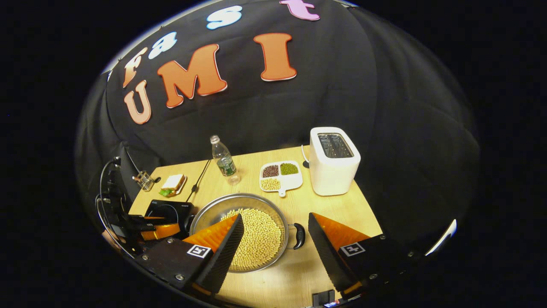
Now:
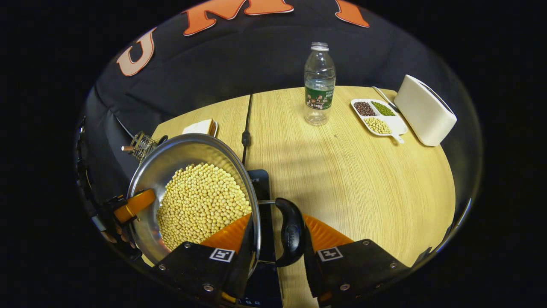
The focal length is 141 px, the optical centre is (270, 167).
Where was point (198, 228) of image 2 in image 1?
hidden
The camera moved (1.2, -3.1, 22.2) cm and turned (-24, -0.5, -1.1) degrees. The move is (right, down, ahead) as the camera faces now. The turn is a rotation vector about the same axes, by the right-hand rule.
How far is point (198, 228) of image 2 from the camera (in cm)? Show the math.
In image 1: hidden, so can't triangulate
Depth by eye: about 16.8 cm
